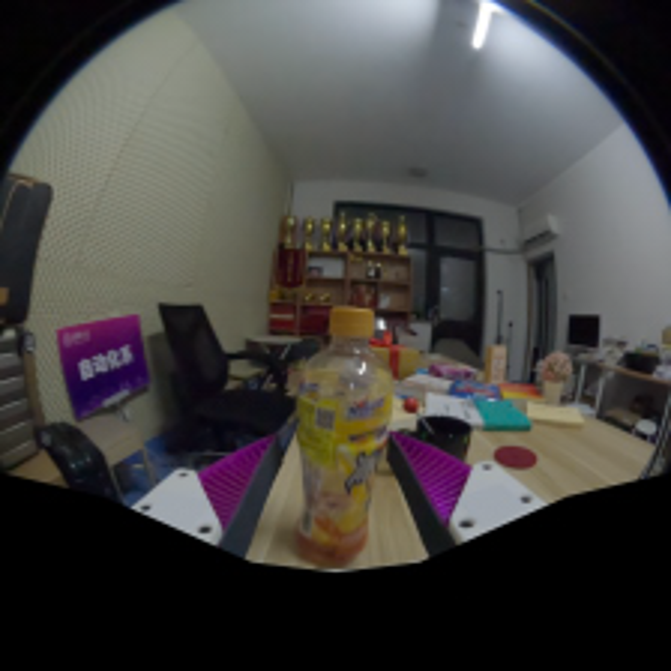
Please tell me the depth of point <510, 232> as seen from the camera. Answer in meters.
around 3.270 m
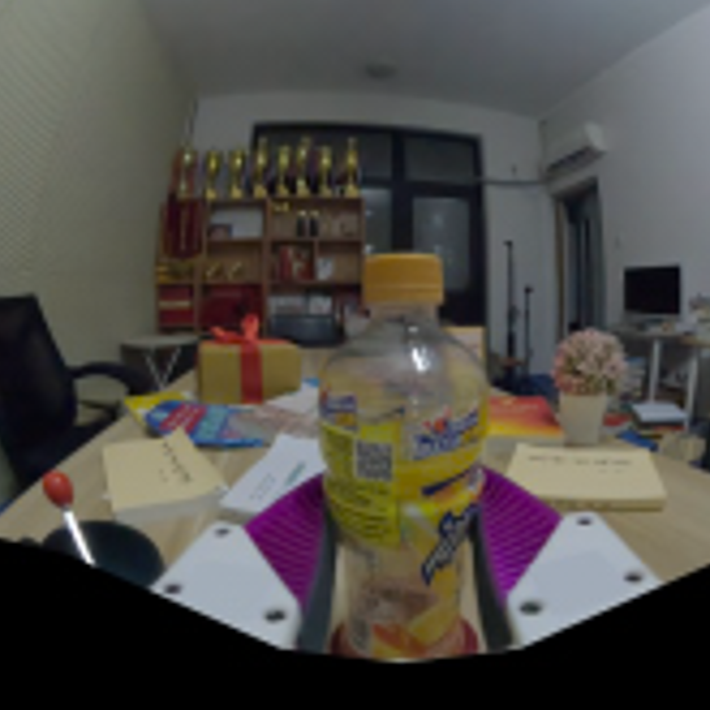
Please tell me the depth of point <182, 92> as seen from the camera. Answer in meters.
around 2.519 m
